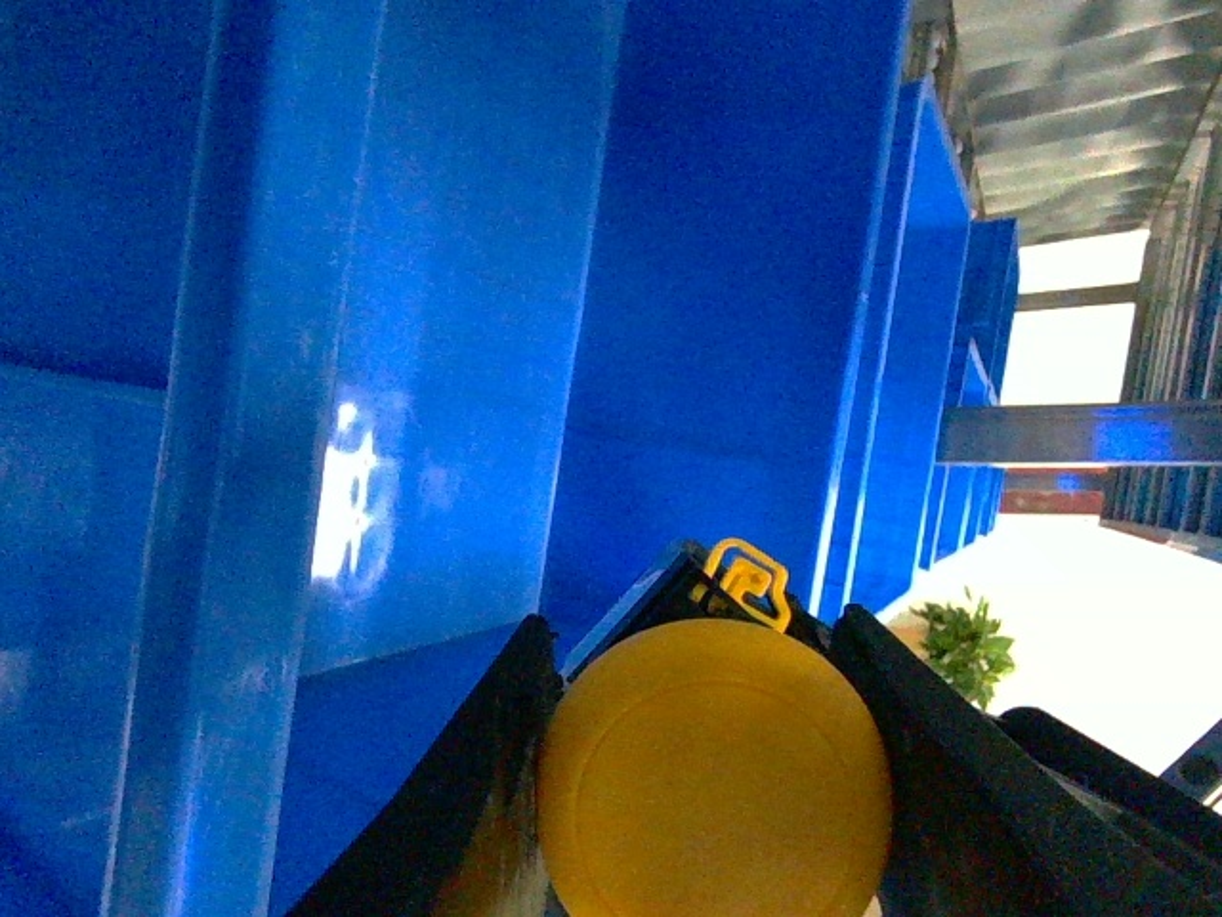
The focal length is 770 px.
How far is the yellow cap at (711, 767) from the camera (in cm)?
7.8
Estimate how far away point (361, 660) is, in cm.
38.3
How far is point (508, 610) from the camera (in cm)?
47.3
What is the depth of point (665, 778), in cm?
7.5
